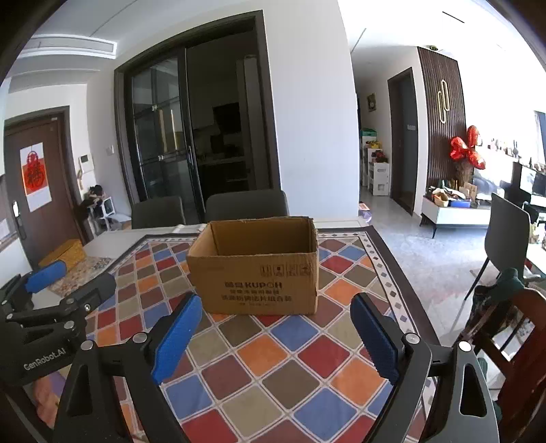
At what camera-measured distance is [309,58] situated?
1074 mm

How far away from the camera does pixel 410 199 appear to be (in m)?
2.703

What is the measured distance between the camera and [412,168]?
8.453 ft

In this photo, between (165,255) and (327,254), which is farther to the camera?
(165,255)

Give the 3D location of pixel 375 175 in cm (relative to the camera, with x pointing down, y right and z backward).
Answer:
(-101.6, 168.8, -320.7)

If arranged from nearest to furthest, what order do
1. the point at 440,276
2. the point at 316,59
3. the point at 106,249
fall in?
the point at 106,249 → the point at 316,59 → the point at 440,276

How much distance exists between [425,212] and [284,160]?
1.807 m

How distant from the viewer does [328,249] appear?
599mm

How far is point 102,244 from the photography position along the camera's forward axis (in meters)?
0.812

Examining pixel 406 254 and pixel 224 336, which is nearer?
pixel 224 336

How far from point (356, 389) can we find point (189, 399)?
0.253 meters

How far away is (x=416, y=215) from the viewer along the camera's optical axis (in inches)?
92.13

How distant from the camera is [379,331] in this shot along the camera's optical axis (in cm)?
8.0

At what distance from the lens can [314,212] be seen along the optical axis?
1.592 m

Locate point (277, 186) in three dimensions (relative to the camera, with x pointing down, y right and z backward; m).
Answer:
(-0.360, 0.012, -1.528)

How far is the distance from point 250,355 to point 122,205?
221.1cm

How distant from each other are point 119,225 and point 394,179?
3909mm
